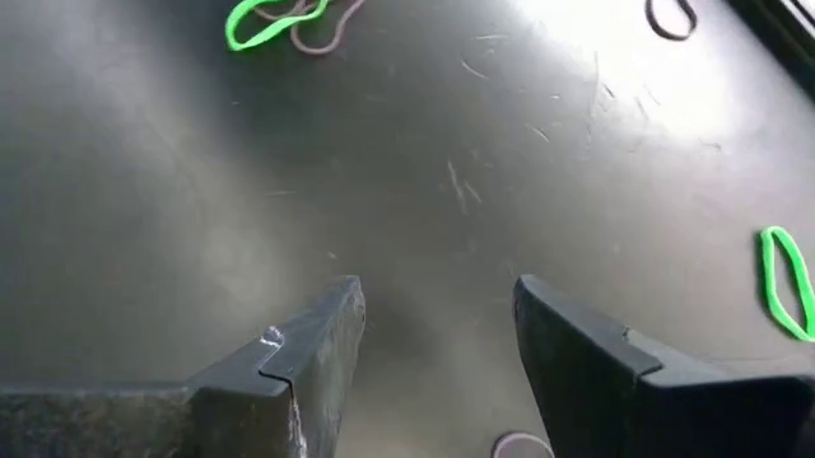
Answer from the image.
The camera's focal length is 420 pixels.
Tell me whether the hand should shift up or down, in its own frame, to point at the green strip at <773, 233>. Down
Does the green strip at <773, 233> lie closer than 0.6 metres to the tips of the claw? Yes
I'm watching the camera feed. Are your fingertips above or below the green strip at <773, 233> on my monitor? Below
